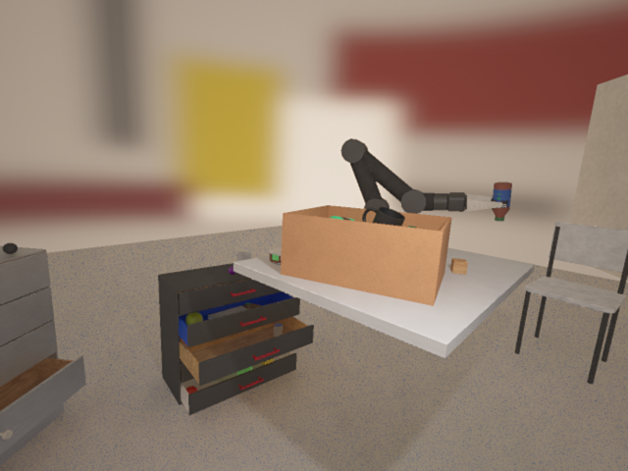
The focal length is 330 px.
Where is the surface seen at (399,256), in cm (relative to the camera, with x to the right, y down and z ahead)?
(19.7, 4.8, 75.7)

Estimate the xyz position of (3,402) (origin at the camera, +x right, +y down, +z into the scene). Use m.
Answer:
(-1.212, 0.653, 1.290)

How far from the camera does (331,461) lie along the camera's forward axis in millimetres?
1290

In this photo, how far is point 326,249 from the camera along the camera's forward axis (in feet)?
2.742

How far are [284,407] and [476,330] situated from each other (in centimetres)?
163.5

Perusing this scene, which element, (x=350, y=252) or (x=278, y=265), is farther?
(x=278, y=265)

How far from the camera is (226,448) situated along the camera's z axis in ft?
4.342

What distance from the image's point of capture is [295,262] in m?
0.881

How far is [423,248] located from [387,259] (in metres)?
0.086

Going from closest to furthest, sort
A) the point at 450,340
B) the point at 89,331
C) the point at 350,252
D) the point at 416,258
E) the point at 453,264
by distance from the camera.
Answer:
the point at 450,340, the point at 416,258, the point at 350,252, the point at 453,264, the point at 89,331

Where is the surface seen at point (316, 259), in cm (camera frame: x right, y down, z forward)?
(0.6, 6.2, 85.2)

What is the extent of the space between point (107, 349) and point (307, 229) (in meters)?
1.794

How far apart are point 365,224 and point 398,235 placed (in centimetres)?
8.2

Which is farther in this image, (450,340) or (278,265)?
(278,265)

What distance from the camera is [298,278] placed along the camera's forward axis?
0.884 meters

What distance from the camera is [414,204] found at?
120.0 cm

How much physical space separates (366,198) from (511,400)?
136.4cm

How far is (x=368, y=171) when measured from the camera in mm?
1230

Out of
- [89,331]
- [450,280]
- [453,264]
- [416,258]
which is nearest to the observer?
[416,258]

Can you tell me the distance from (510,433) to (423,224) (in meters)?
1.174

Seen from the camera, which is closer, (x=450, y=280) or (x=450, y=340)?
(x=450, y=340)

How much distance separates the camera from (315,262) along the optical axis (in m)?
0.855

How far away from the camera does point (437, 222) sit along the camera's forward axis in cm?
98.8
